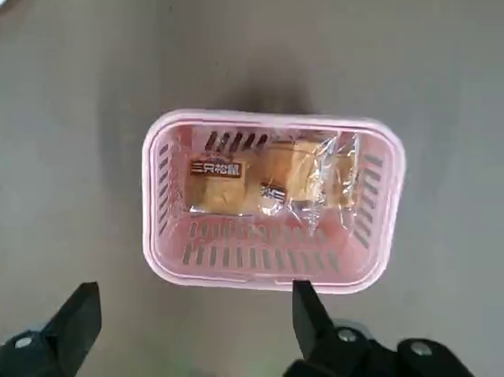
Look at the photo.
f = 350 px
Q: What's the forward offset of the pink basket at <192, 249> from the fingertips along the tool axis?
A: 11.4 in
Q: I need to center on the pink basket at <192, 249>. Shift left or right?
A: Left
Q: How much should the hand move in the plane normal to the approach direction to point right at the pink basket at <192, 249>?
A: Left 1.0 in, then down 3.6 in
